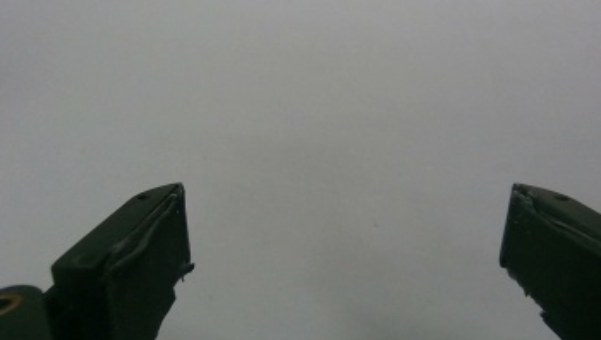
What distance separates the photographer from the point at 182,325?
14.6 cm

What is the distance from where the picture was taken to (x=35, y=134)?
212 millimetres

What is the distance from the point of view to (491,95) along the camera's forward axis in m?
0.209

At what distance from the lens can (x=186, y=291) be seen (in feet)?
0.506

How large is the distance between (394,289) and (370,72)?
131mm

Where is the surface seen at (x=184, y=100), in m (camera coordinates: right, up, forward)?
(-0.068, 0.041, 0.221)

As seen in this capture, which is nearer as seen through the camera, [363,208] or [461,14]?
[363,208]

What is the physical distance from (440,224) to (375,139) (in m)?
0.055

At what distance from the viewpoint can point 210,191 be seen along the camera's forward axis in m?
0.183

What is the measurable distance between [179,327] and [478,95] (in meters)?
0.193

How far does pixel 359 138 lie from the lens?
0.644 ft

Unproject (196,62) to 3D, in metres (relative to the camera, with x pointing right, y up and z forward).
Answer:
(-0.066, 0.068, 0.242)

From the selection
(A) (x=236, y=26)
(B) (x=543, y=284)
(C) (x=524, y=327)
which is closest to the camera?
(B) (x=543, y=284)

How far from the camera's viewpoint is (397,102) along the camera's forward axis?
0.210 metres

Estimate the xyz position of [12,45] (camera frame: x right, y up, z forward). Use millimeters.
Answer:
(-198, 86, 264)

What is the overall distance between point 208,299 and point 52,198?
9.8cm

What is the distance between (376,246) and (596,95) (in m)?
0.160

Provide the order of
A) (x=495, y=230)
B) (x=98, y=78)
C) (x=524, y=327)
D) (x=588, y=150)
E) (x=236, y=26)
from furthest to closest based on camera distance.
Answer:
(x=236, y=26), (x=98, y=78), (x=588, y=150), (x=495, y=230), (x=524, y=327)

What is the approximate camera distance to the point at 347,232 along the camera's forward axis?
6.51 inches

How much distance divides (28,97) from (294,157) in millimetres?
171

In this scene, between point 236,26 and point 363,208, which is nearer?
point 363,208

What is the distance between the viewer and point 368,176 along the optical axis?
18.2cm

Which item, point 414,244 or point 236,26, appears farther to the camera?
point 236,26
